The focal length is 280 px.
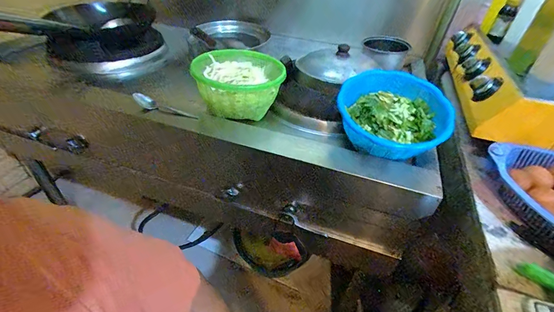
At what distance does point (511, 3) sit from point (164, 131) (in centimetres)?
93.3

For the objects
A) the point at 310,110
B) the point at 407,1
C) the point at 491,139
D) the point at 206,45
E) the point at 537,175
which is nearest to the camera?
the point at 537,175

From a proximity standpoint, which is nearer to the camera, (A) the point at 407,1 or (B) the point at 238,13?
(B) the point at 238,13

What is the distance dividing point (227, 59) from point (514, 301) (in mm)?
750

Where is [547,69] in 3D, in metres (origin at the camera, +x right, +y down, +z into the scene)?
(0.478, -0.153, 0.494)

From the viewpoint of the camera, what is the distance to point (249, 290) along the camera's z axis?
1173mm

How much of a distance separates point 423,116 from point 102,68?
36.97 inches

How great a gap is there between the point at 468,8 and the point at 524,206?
71.9 centimetres

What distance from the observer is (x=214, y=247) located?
1.222 metres

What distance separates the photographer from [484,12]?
2.767 feet

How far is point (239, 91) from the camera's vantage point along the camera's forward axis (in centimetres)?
61.3

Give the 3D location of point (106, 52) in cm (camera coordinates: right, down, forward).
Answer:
(-73.2, -44.5, 119.7)

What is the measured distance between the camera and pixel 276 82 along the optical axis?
0.665 metres

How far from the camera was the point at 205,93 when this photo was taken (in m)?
0.667

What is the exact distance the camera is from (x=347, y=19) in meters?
1.777

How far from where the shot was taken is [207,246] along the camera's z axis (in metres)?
1.221

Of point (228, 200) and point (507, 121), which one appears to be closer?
point (507, 121)

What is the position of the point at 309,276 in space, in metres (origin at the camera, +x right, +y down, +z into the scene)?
(0.134, 0.501, 1.161)

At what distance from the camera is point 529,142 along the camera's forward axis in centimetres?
52.2

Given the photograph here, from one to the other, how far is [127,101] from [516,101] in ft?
2.684

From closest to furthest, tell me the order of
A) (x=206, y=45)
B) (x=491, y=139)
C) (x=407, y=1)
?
(x=491, y=139) < (x=206, y=45) < (x=407, y=1)

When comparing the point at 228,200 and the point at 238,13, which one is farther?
the point at 238,13

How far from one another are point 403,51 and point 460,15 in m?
0.203
